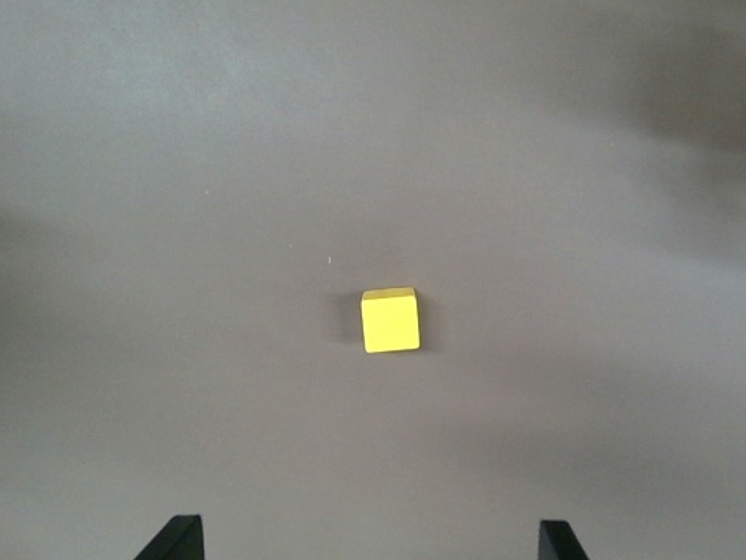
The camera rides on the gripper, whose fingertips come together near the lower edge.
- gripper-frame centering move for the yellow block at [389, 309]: 0.8cm left, then 3.3cm up
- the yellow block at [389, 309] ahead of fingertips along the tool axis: 35.9cm
